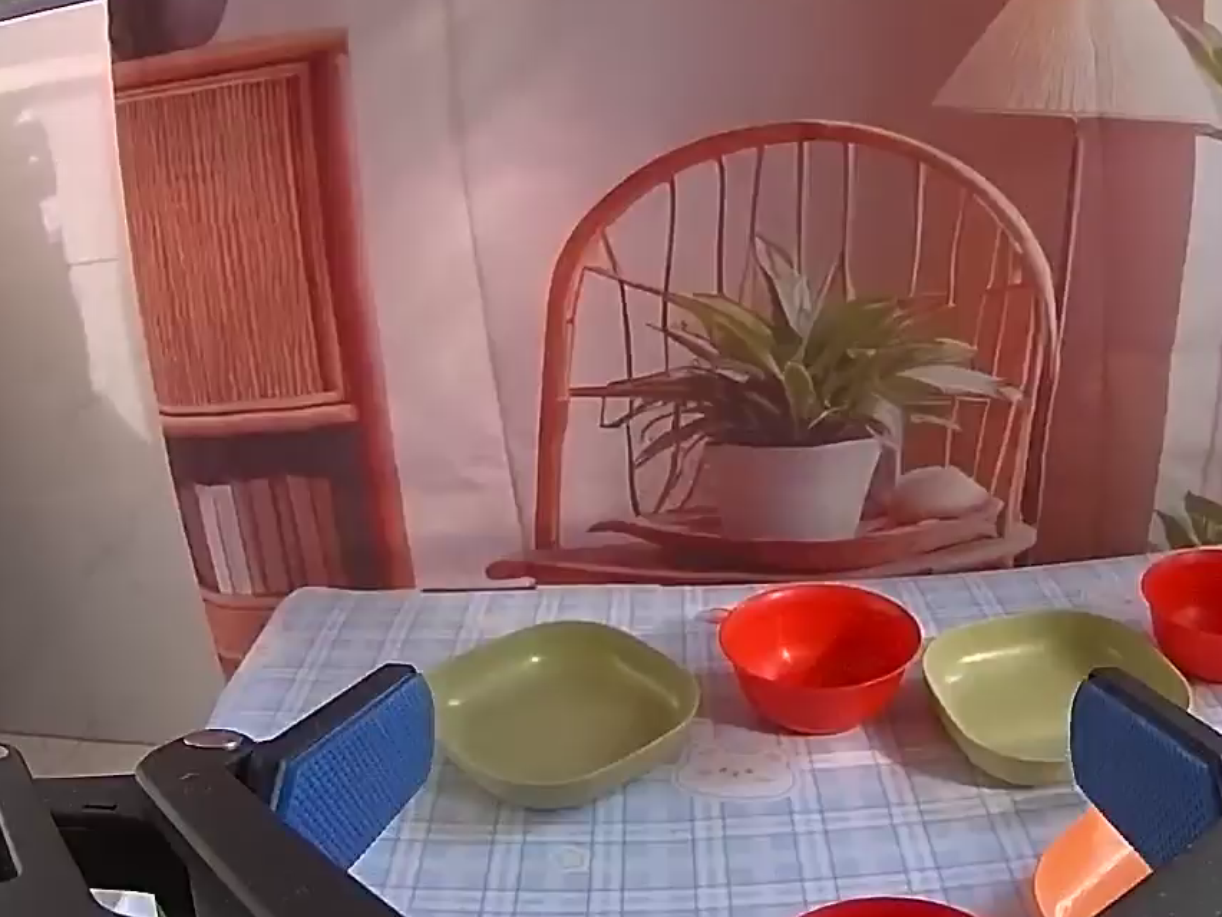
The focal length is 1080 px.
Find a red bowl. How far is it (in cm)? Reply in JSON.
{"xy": [819, 655], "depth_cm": 67.4}
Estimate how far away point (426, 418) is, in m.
0.840
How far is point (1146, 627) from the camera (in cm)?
70.9
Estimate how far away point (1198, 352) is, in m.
0.890
